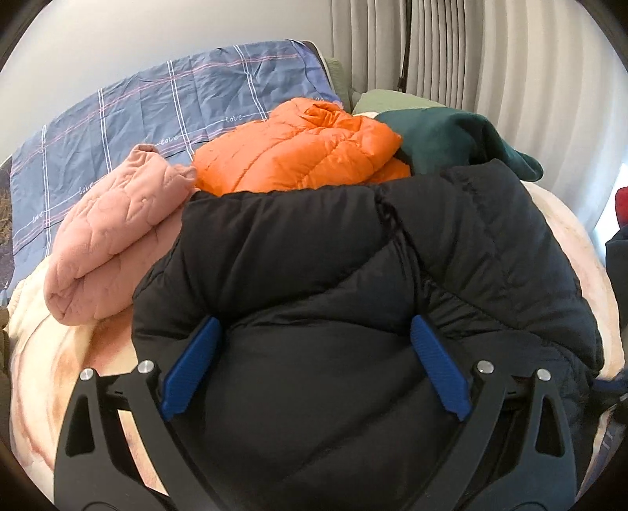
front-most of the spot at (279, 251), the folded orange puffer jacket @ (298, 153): the spot at (279, 251)
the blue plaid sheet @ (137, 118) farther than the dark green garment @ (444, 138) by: 14.7 inches
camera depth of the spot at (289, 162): 9.0 inches
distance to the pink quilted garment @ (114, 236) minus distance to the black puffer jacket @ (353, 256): 2.0 inches
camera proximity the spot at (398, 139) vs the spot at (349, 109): the spot at (398, 139)
